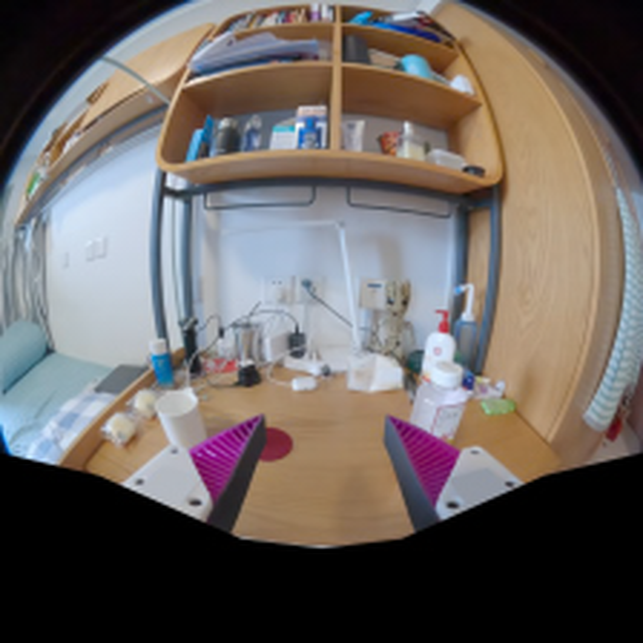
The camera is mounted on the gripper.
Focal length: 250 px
What's the 3D distance the surface at [483, 190] to the surface at [274, 486]?
=> It comes to 788 millimeters.
What distance separates the white wall located at [144, 245] from the camera?
=> It's 684 millimeters away.
Where along the depth axis is the red cap located at [443, 325], counting from the camera?
=> 533 millimeters from the camera.
Of the surface at [506, 351] and the surface at [334, 311], which sits deeper in the scene?
=> The surface at [334, 311], by depth.
From where the camera stands, is the surface at [242, 388] or the wooden desk located at [331, 432] closer?
=> The wooden desk located at [331, 432] is nearer the lens.
Determine whether the surface at [274, 486] or the surface at [297, 351] is closer to the camera.
=> The surface at [274, 486] is closer to the camera.
Looking at this photo, what's the depth of the surface at [282, 236]?
=> The surface at [282, 236] sits about 685 millimeters away.
